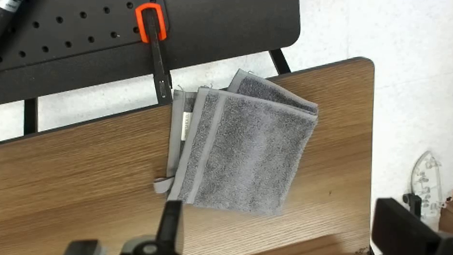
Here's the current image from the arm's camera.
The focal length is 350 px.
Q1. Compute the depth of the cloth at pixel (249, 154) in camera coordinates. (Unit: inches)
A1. about 18 inches

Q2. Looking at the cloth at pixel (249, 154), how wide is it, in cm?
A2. about 15 centimeters

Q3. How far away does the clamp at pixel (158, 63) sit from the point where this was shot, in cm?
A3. about 39 centimeters

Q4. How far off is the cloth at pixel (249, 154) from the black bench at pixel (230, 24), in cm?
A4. about 16 centimeters

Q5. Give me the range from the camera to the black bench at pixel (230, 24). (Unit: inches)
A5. about 16 inches

